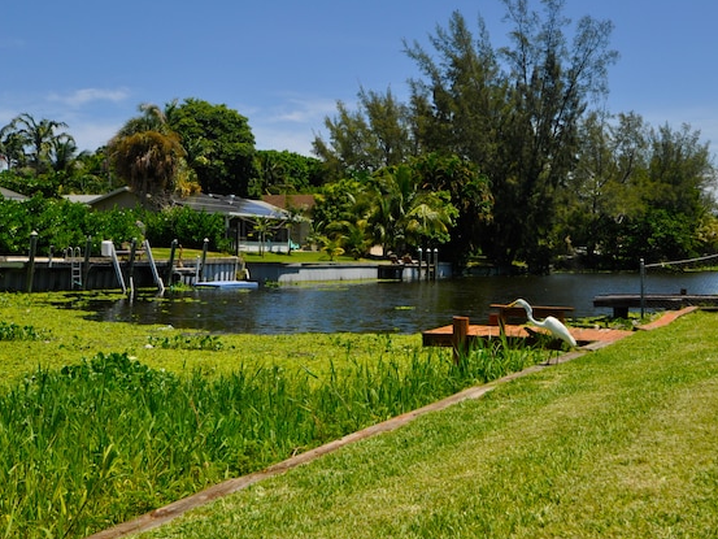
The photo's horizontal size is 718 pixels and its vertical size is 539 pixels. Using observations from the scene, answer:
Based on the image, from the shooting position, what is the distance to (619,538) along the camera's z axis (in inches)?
156

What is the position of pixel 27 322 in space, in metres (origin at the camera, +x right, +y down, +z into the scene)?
(-8.06, 1.30, 19.46)

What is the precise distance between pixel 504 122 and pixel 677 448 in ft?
208

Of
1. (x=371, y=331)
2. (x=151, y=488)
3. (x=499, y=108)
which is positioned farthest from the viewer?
(x=499, y=108)

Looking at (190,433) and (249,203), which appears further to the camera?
(249,203)

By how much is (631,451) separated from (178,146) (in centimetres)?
5570

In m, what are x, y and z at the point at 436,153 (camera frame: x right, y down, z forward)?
(6.31, -9.37, 65.71)

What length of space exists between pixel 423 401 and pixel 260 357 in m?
4.97

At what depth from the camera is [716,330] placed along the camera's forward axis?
41.3ft

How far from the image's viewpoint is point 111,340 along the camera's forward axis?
16.2 meters

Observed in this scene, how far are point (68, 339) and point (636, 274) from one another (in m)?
59.3

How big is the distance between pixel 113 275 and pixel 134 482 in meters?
32.5

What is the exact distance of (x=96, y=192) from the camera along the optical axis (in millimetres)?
76547

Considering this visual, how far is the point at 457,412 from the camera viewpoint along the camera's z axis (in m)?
7.56

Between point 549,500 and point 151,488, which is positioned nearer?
point 549,500

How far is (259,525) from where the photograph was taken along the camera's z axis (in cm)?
468

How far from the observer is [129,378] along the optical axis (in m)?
8.65

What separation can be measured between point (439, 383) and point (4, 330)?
10136mm

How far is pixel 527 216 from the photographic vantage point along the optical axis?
65248 mm

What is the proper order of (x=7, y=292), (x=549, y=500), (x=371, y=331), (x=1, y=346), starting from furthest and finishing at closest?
1. (x=7, y=292)
2. (x=371, y=331)
3. (x=1, y=346)
4. (x=549, y=500)

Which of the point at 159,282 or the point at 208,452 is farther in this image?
the point at 159,282

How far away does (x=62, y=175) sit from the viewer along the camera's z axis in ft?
220

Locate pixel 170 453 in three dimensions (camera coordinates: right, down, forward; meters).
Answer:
(-1.42, 1.39, 6.06)
